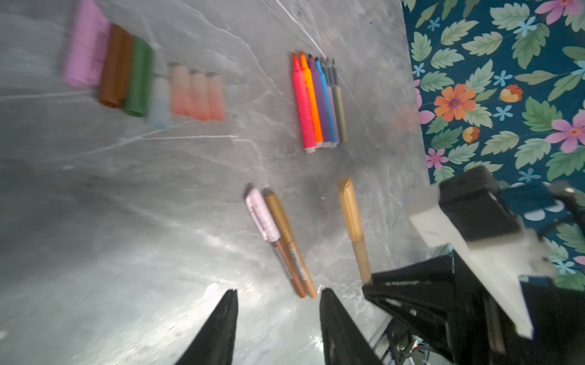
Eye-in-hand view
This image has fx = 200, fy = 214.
**In the camera view, which horizontal direction from the gripper is the pink cap @ [261, 214] in?
1: right 2: left**
2

**Judging by the camera view, is the olive-gold cap @ [280, 217] farther away than 6cm from the gripper's fingertips, straight-line?
1: No 2: Yes**
2

